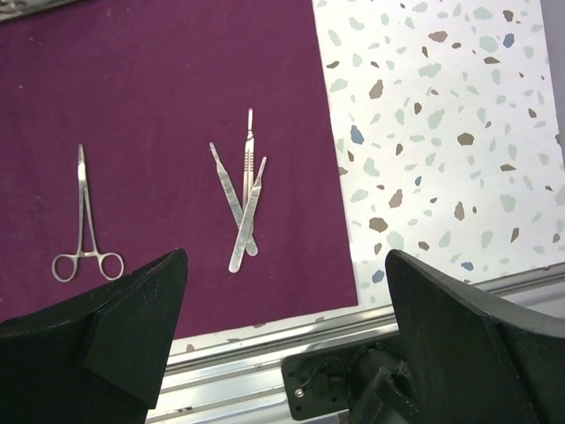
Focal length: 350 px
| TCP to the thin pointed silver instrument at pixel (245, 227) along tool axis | 5.7in. |
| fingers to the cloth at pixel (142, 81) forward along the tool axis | 9.7in. |
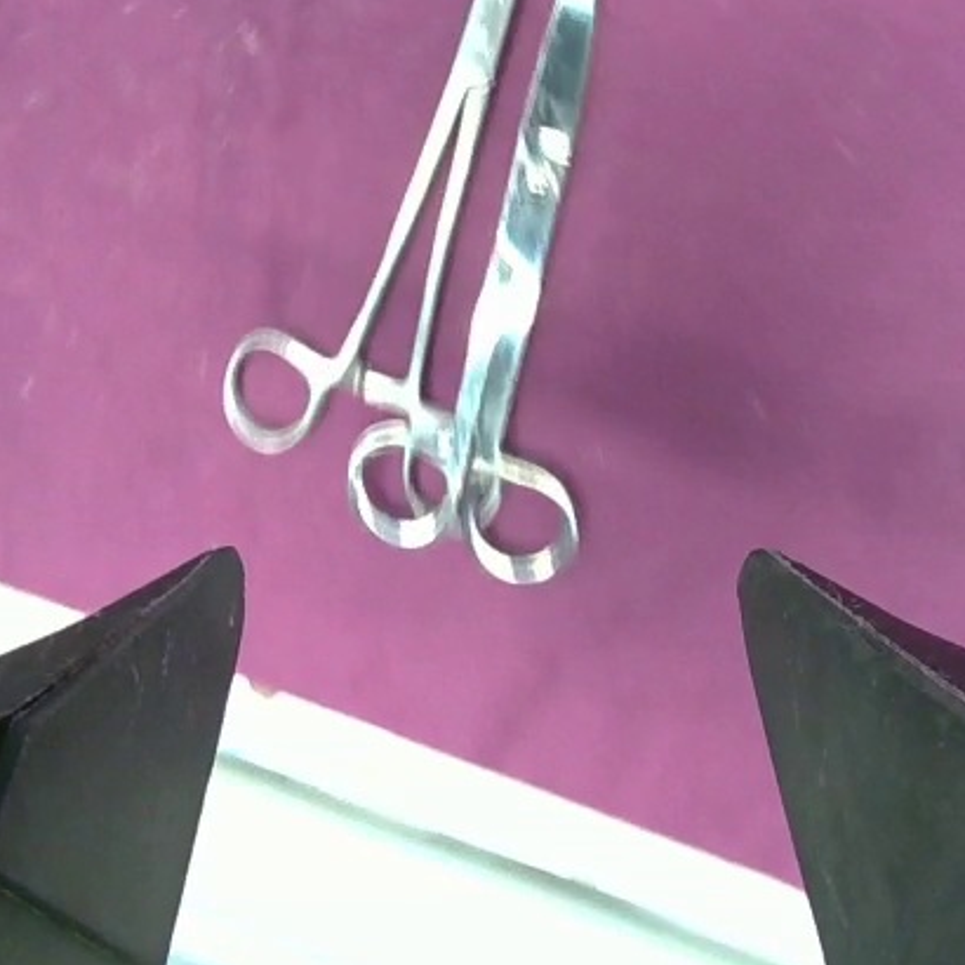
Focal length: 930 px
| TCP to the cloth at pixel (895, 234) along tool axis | 2.2in. |
